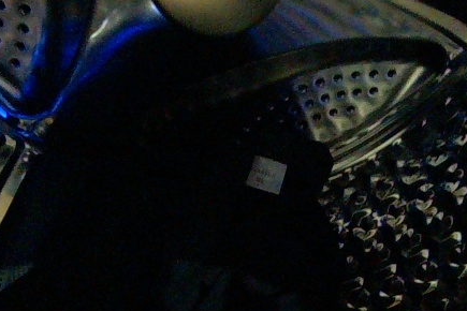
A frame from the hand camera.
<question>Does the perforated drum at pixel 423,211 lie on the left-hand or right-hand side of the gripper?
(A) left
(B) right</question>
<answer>B</answer>
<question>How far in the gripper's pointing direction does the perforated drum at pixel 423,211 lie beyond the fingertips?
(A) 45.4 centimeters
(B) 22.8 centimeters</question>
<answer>B</answer>
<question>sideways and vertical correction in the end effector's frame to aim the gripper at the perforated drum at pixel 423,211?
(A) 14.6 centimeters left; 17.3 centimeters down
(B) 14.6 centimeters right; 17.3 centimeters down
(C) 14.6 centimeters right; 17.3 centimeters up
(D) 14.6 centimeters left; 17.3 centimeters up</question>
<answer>B</answer>
